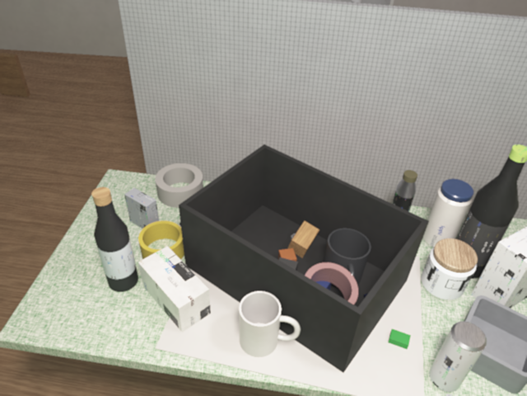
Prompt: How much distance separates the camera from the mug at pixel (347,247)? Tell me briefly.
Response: About 96.3 cm.

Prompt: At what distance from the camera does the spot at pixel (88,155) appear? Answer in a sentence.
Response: I'd say 267.6 cm.

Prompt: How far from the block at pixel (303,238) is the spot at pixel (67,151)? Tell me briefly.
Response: ~215.2 cm

